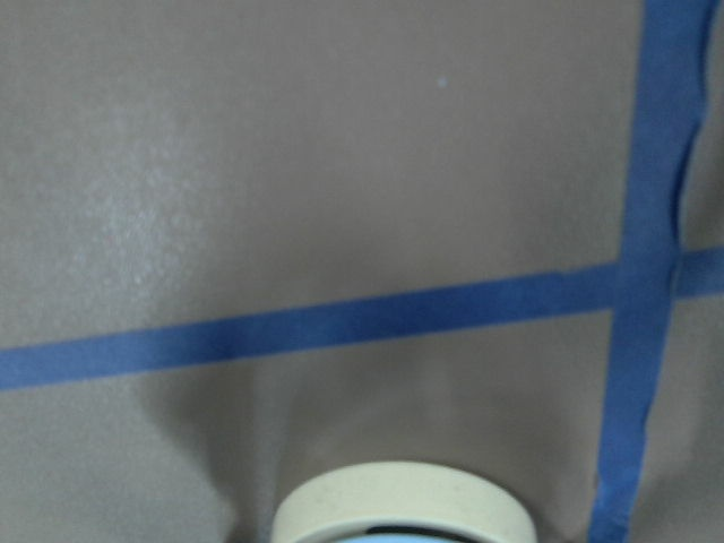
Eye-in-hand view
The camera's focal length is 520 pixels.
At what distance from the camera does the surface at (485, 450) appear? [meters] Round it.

Roughly 0.12 meters from the viewpoint.

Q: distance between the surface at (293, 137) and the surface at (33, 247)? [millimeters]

It's about 52 millimeters.

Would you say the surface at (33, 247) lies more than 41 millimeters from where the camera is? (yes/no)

Yes

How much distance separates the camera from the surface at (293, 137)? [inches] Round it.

It's 3 inches away.

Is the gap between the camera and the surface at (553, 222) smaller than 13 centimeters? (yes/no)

Yes

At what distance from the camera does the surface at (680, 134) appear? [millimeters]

Roughly 81 millimeters from the viewpoint.

